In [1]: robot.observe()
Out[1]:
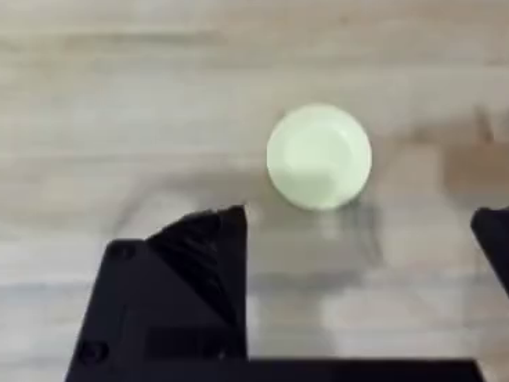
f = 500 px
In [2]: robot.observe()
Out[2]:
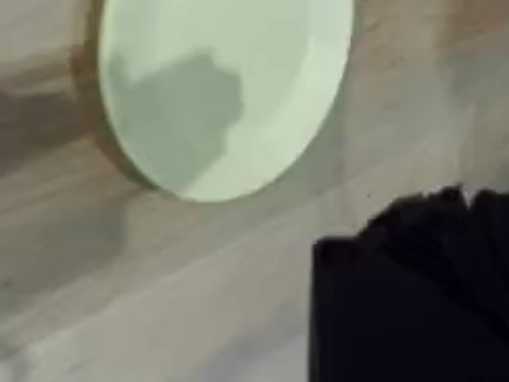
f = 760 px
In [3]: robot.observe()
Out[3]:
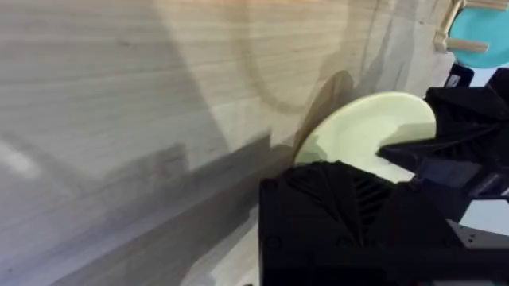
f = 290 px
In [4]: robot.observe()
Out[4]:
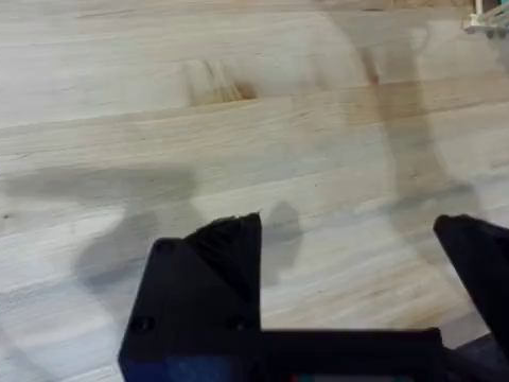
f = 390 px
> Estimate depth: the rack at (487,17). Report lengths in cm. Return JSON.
{"result_cm": 51.8}
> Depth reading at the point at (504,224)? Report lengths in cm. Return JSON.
{"result_cm": 54.7}
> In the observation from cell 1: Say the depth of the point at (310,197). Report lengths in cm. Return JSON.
{"result_cm": 55.6}
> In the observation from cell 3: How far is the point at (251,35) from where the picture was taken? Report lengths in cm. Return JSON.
{"result_cm": 11.6}
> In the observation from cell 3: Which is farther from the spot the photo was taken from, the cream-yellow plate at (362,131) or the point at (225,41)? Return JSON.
{"result": "cream-yellow plate at (362,131)"}
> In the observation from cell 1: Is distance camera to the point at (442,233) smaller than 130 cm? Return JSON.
{"result": true}
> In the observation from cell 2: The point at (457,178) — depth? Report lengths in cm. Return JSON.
{"result_cm": 42.2}
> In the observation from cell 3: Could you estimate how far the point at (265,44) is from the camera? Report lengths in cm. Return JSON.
{"result_cm": 12.6}
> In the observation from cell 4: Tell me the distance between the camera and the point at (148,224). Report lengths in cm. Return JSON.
{"result_cm": 37.8}
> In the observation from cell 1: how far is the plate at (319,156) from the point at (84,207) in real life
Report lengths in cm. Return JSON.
{"result_cm": 26.4}
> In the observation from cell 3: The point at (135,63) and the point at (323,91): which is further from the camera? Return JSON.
{"result": "point at (323,91)"}
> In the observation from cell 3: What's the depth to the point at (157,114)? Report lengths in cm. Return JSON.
{"result_cm": 9.5}
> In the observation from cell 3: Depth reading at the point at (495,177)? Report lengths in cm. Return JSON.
{"result_cm": 21.0}
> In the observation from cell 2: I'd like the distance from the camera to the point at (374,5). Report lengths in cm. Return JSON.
{"result_cm": 31.8}
